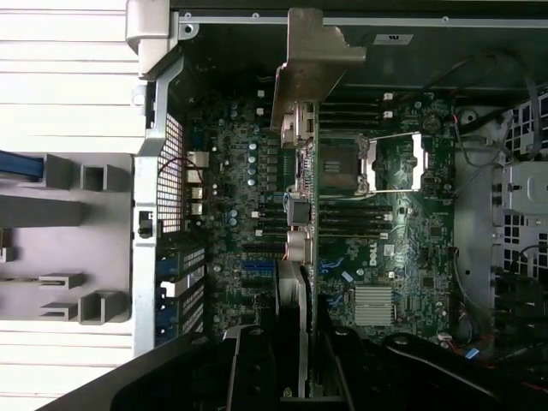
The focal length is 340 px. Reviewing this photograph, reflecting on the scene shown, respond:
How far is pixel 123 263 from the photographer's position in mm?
410

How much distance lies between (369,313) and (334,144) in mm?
198

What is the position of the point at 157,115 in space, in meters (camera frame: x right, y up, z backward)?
(-0.090, 0.073, -0.260)

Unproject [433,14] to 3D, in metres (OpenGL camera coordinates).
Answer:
(0.117, 0.143, -0.243)

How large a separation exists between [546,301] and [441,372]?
309mm

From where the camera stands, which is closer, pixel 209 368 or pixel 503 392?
pixel 503 392

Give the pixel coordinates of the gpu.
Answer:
[302, 222]

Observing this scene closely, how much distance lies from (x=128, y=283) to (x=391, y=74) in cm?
38.7

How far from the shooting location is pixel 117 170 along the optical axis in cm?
39.5

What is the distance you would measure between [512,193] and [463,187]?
0.090 m

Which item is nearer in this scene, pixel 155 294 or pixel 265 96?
pixel 155 294

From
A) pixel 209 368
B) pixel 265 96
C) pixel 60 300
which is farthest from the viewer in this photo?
pixel 60 300

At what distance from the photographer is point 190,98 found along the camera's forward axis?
0.323 metres

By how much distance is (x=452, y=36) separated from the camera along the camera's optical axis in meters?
0.265

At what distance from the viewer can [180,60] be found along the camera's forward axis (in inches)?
10.26

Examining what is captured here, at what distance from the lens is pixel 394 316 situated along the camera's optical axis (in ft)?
1.253

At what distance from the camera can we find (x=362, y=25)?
24.7 centimetres

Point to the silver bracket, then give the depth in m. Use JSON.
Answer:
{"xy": [312, 61], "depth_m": 0.109}

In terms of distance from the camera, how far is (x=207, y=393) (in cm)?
9.6
